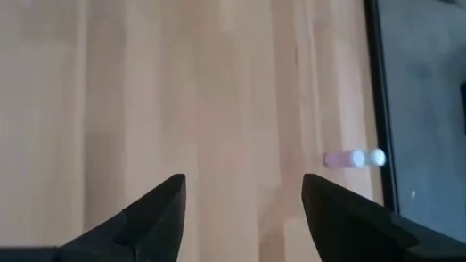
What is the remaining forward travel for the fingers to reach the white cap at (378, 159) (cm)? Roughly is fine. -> 33cm.
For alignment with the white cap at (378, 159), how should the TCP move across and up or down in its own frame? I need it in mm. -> Right 255mm, down 135mm.
